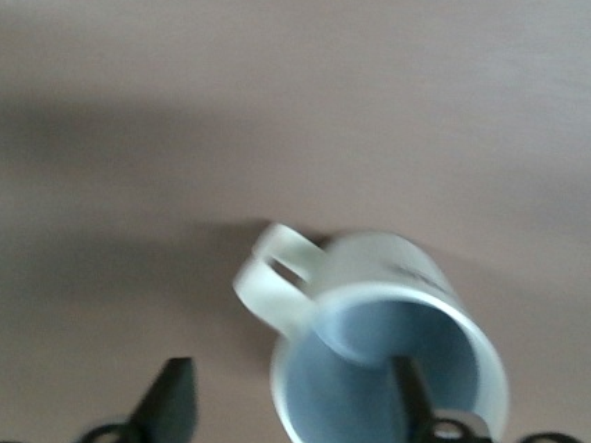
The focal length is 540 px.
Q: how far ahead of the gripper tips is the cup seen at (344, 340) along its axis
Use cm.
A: 10.1 centimetres
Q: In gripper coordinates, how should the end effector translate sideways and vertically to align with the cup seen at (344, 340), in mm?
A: Right by 20 millimetres, down by 31 millimetres
